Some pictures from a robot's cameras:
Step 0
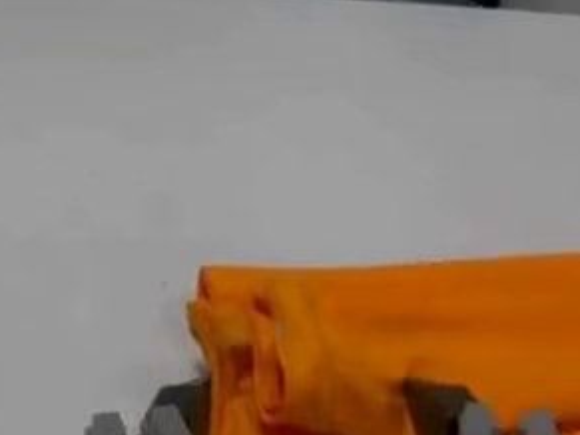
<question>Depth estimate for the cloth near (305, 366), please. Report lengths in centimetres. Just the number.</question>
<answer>24.6</answer>
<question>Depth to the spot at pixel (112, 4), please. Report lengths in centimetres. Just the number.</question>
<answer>55.5</answer>
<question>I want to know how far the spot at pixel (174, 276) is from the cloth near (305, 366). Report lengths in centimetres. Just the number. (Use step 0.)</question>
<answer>7.1</answer>
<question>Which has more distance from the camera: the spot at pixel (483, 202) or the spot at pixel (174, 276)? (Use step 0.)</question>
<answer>spot at pixel (483, 202)</answer>
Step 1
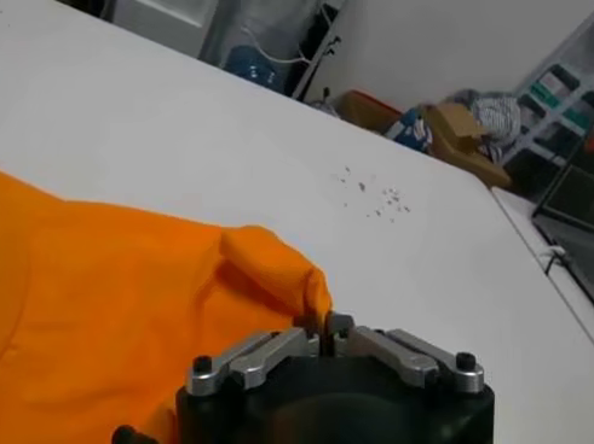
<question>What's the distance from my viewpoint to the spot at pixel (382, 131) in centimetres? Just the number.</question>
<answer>222.0</answer>
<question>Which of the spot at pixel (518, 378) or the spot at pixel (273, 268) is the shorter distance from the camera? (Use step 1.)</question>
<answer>spot at pixel (273, 268)</answer>
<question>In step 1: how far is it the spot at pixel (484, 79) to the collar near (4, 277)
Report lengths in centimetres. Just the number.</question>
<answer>247.8</answer>
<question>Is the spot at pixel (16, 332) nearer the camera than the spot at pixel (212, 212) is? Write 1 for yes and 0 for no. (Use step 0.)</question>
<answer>1</answer>
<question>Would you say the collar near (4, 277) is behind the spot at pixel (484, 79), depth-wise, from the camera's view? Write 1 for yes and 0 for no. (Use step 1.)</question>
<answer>0</answer>
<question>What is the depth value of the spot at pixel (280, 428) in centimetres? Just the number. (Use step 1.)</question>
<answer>13.9</answer>
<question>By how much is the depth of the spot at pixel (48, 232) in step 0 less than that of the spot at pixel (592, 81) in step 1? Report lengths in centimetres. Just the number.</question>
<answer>181.2</answer>
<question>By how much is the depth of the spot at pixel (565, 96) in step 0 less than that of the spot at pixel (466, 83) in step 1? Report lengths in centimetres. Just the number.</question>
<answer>171.9</answer>
